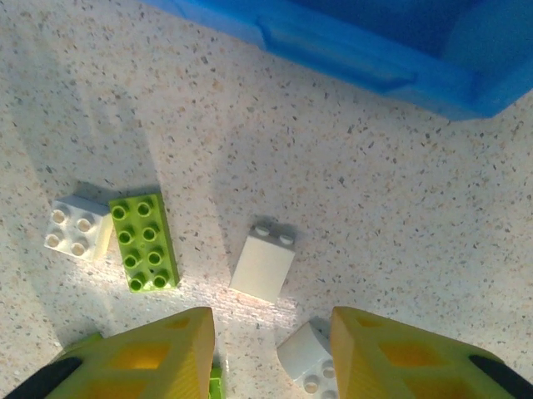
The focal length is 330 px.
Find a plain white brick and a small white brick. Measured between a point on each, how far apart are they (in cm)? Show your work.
Plain white brick: at (263, 266), depth ≈ 20.2 cm
Small white brick: at (75, 226), depth ≈ 19.7 cm
Difference in the image plane ≈ 11.7 cm
Depth difference = 20.2 − 19.7 = 0.5 cm
Straight-line distance = √(difference in the image plane² + depth difference²) = √(11.7² + 0.5²) = 11.7 cm
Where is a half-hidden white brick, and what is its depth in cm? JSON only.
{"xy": [306, 357], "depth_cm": 21.3}
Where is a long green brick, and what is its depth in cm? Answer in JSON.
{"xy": [143, 241], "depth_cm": 20.7}
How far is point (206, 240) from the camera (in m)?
0.217
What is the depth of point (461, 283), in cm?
21.7
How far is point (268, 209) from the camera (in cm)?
21.1
